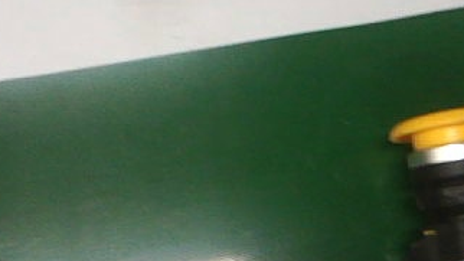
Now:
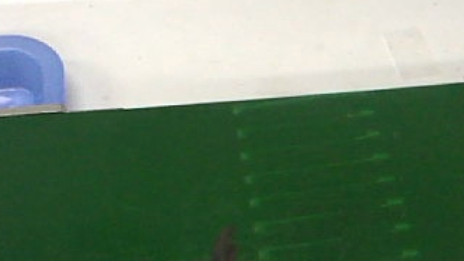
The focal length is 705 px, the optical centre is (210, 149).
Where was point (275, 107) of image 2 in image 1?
[123, 78]
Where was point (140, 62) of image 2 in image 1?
out of view
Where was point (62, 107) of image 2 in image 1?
out of view
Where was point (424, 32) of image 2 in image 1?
out of view
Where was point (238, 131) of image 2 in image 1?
[68, 123]
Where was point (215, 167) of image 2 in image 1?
[34, 187]
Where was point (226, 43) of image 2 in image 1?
out of view
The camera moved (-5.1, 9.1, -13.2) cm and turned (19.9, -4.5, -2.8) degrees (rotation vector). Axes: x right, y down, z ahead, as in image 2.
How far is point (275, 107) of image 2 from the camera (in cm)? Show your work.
Same point in image 1: (123, 78)
Lens distortion: small
With the camera's turn undone = (123, 78) rotated by (-19.9, 4.5, 2.8) degrees = (175, 323)
Parallax in y = 323 - 107 = 216 px
Pixels from centre = 323 - 149 = 174 px
Depth = (focal length · move down - pixels from centre · move ahead) / parallax = (705 · 9.1 - 174 · (-13.2)) / 216 = (6415.5 - (-2296.8)) / 216 = 8712.3 / 216 = 40.3 cm
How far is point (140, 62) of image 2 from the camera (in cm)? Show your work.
Same point in image 1: out of view, so can't triangulate
Depth by eye ≈ 50.6 cm
